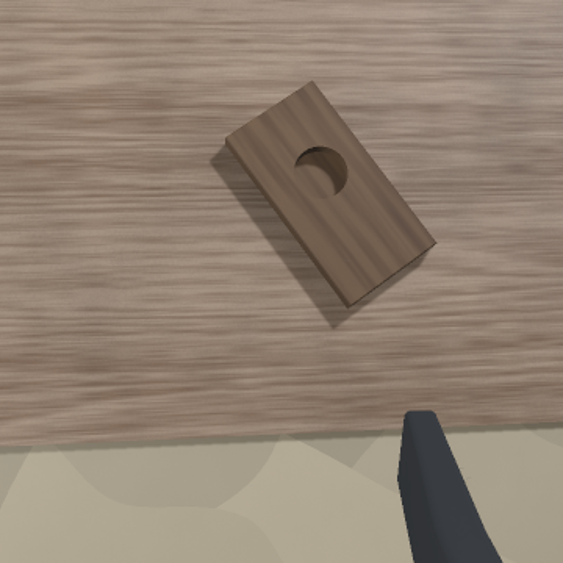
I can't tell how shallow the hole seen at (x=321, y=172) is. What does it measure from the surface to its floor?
Roughly 0.6 cm

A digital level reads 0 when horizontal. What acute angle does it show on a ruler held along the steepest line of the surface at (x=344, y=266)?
Roughly 0°

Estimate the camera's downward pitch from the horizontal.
Roughly 79°

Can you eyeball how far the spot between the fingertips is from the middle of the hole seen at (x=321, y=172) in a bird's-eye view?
Roughly 11.3 cm

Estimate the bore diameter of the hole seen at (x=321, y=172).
Roughly 2.2 cm

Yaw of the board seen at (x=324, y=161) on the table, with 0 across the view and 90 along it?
Roughly 54°

